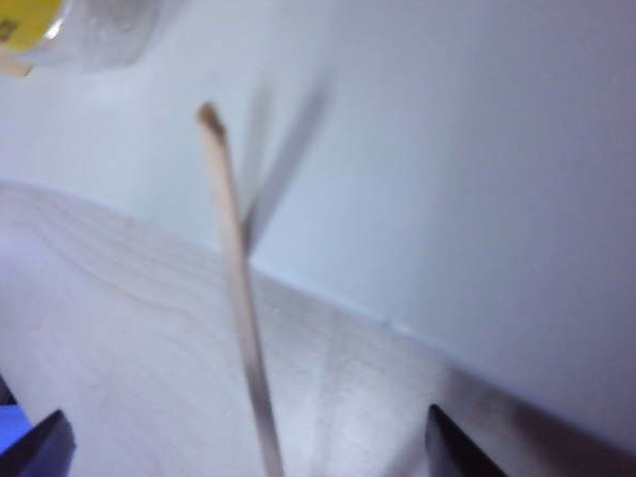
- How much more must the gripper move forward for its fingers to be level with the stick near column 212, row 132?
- 31 millimeters.
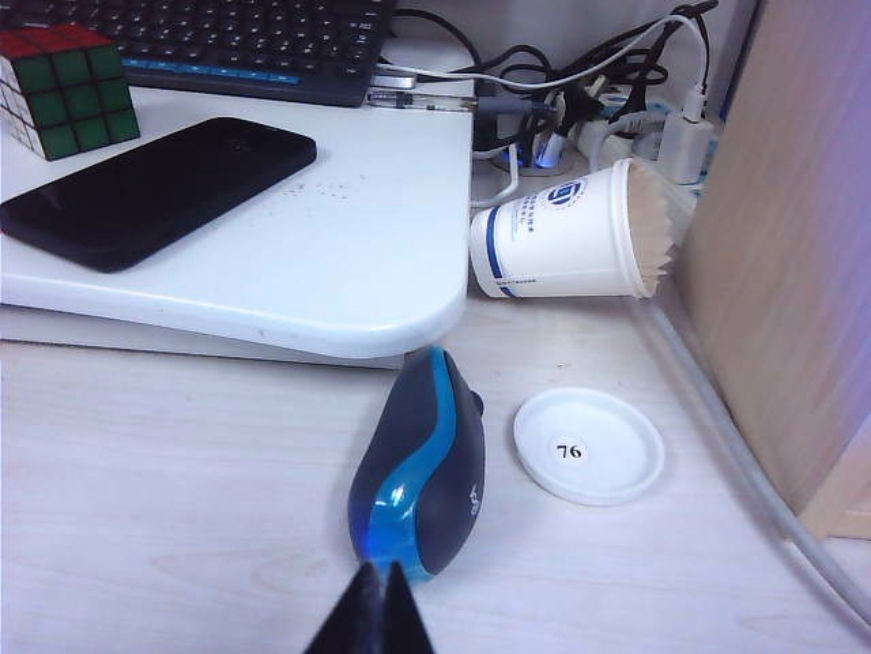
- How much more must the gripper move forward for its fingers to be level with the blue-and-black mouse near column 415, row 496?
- 85 millimeters.
